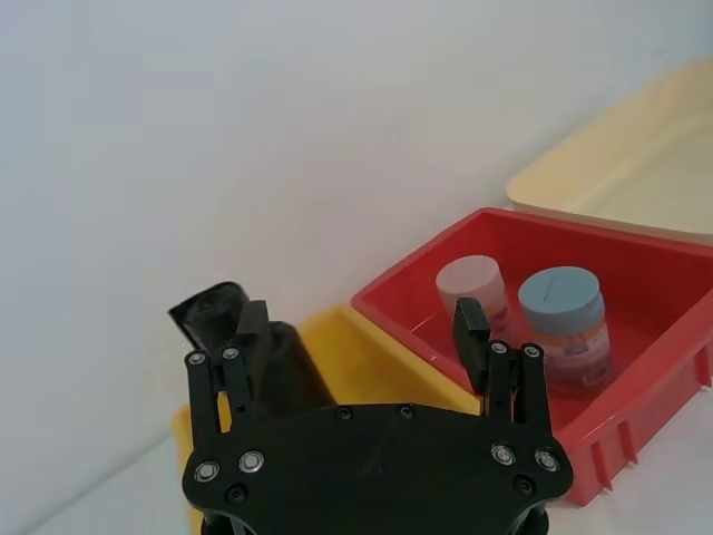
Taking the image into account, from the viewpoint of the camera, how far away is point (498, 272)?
0.333m

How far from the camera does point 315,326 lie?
407 millimetres

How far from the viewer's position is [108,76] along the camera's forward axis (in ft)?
1.217

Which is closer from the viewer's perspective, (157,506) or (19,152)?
(19,152)

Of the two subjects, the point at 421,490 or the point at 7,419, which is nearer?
the point at 421,490

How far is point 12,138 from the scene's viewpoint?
355mm

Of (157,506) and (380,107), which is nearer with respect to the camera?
(157,506)

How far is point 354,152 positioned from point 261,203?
0.387ft

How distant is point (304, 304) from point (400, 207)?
16.2cm

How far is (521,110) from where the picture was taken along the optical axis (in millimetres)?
571

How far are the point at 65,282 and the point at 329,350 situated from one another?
0.251 meters

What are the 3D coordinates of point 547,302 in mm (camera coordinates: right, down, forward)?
(122, 19, 280)

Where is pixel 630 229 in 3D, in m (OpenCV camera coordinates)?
(0.202, -0.032, 0.323)

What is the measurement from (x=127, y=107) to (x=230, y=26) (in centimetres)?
11.8

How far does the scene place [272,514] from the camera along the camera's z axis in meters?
0.090

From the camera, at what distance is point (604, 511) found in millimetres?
246

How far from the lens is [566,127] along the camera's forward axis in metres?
0.613

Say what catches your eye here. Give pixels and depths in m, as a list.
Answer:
- garbage bag [283, 369]: 0.213 m
- yellow bin [374, 373]: 0.404 m
- blue-capped jar [562, 318]: 0.271 m
- red bin [625, 417]: 0.217 m
